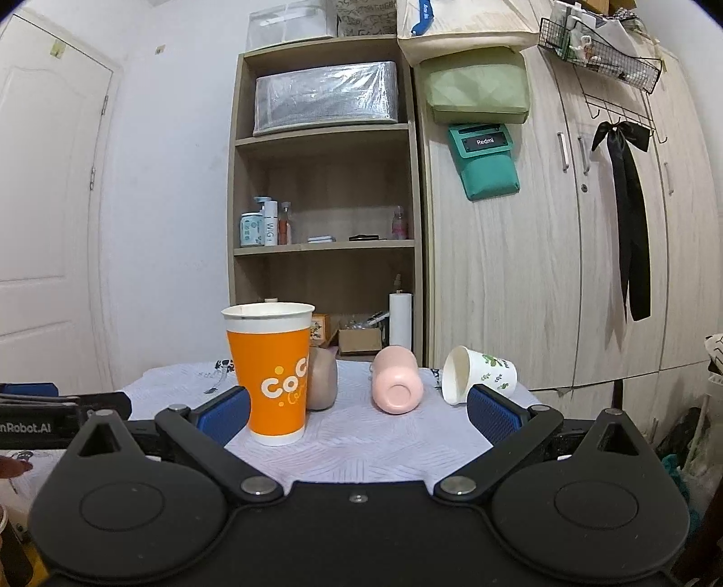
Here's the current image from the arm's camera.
> Compare point 585,458 with point 384,427: which one is closer to the camera?
A) point 384,427
B) point 585,458
B
> 1 m — is point 412,96 closer than that to the camera?
A) Yes
B) No
A
> Give me the direct distance from point 486,192 to point 585,458.
A) 0.736 m
B) 1.130 m
A
> I want to know how far point 312,403 is from point 595,398.
A) 0.468 m
B) 0.155 m
C) 0.269 m
D) 0.814 m
D
